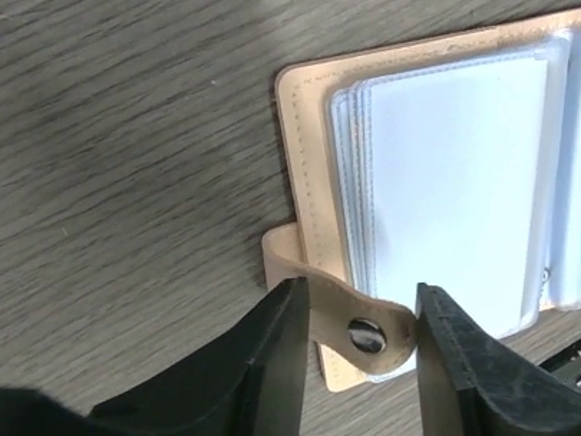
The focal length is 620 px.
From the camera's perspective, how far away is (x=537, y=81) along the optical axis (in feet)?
0.527

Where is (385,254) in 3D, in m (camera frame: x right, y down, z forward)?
(0.027, 0.010, 0.172)

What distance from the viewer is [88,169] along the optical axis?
140 mm

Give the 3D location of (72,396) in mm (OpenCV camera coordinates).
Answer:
(-55, 46, 167)

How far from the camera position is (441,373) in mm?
89

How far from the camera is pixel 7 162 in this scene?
135mm

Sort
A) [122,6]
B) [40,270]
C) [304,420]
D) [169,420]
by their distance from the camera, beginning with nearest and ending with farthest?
[169,420] → [122,6] → [40,270] → [304,420]

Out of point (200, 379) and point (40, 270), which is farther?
point (40, 270)

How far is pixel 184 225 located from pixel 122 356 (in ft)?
0.131

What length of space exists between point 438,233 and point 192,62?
0.082 meters

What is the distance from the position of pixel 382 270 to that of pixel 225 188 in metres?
0.051

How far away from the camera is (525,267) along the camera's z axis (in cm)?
19.0

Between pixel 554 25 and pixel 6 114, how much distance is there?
0.132 metres

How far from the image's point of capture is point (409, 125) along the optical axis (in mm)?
155

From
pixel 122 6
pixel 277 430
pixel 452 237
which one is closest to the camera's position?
pixel 277 430

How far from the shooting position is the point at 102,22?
127mm

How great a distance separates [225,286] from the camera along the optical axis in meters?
0.166

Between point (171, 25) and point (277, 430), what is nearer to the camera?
point (277, 430)

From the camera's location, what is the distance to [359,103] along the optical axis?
0.489 ft

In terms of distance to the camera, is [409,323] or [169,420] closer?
[169,420]

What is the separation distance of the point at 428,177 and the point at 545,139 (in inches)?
1.50

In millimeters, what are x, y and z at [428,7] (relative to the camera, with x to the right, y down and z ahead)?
(33, -51, 146)

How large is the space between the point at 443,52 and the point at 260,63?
4.7 centimetres
